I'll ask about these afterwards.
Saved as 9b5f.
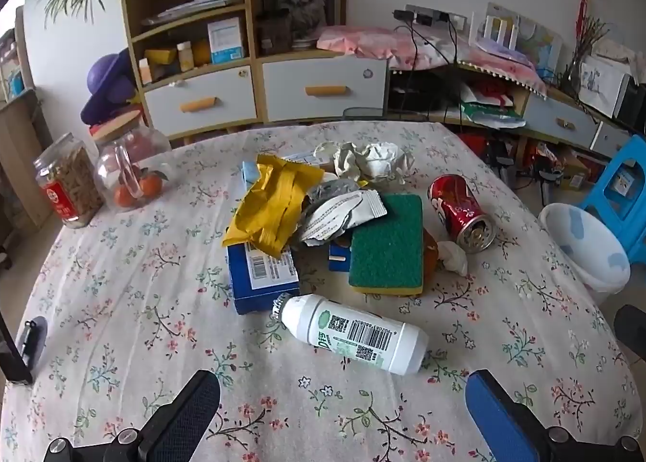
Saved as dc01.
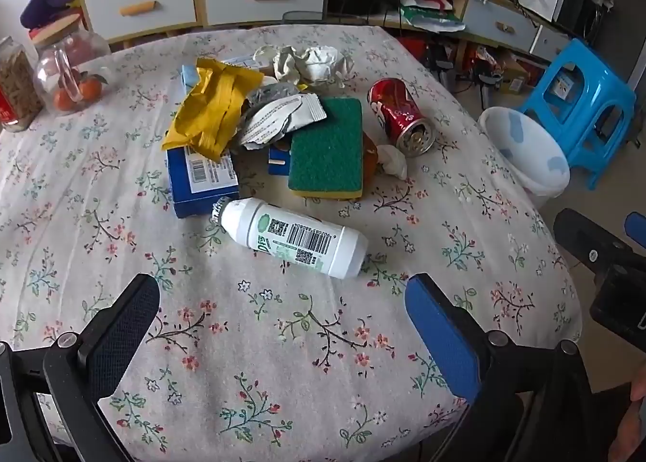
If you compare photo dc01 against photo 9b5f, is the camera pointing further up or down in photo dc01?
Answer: Down.
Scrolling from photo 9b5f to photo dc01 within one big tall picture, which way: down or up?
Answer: Down.
